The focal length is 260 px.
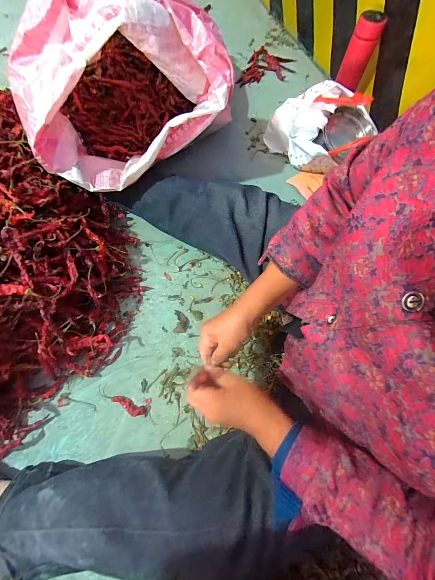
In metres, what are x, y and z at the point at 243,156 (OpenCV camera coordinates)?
(0.075, -0.381, 0.743)

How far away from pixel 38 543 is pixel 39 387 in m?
0.234

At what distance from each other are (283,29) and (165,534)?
1.504 m

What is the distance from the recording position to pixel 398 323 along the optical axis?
19.4 centimetres

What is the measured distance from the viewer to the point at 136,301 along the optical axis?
57.6 cm

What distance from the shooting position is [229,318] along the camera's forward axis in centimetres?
36.8

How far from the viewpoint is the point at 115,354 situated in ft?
1.753

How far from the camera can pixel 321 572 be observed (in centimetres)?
37.1

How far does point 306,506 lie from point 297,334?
0.194 metres

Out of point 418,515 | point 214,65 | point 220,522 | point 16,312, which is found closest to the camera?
point 418,515

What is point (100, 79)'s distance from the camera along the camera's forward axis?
0.605 meters

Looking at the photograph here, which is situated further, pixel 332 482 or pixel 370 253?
pixel 332 482

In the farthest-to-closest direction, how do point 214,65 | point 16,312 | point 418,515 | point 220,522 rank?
point 214,65, point 16,312, point 220,522, point 418,515

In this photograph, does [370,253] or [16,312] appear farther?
[16,312]

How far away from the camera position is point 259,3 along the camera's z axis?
1.054 meters

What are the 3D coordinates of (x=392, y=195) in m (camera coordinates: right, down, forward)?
(0.146, -0.079, 0.218)

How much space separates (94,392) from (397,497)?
0.482 meters

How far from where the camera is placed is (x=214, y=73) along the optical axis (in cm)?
48.2

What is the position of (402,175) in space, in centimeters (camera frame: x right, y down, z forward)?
(15.0, -9.3, 21.3)

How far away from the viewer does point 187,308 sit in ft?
1.878

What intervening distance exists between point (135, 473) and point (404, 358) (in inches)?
15.59

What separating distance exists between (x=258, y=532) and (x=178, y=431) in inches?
8.40
